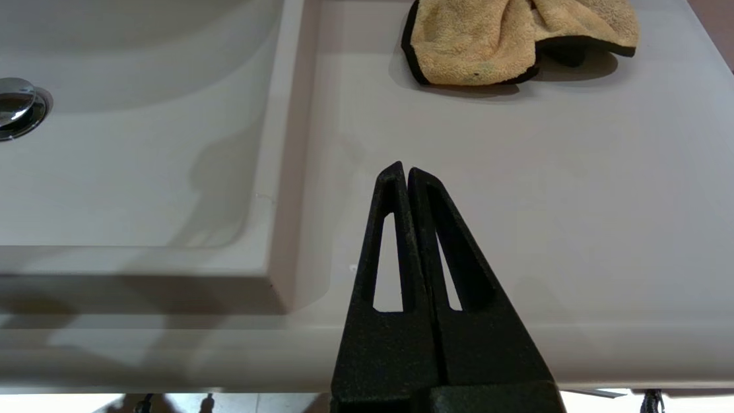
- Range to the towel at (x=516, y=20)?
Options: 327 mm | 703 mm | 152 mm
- 327 mm
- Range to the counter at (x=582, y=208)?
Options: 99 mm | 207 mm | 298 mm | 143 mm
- 298 mm
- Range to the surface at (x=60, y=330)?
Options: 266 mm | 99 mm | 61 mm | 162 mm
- 266 mm
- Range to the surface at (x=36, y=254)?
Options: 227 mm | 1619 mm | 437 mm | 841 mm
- 227 mm
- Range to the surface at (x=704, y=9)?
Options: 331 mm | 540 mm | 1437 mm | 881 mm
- 540 mm
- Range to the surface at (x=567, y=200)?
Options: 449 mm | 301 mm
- 301 mm
